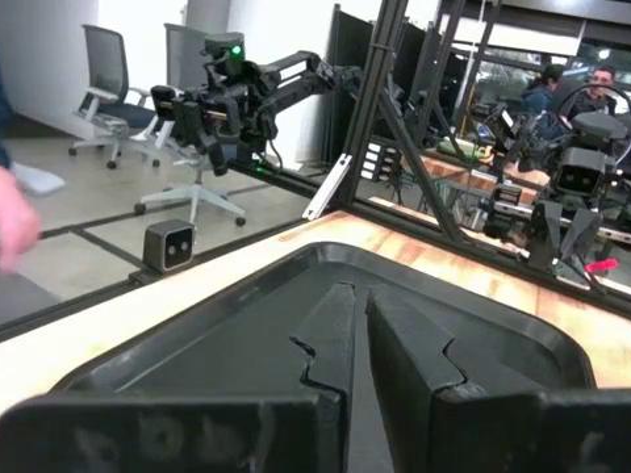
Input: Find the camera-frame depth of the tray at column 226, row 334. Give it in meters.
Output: About 0.403 m
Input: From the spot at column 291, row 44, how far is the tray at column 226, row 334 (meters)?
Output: About 3.823 m
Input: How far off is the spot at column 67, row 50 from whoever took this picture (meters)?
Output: About 3.863 m
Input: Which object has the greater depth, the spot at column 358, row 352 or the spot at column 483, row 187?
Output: The spot at column 483, row 187
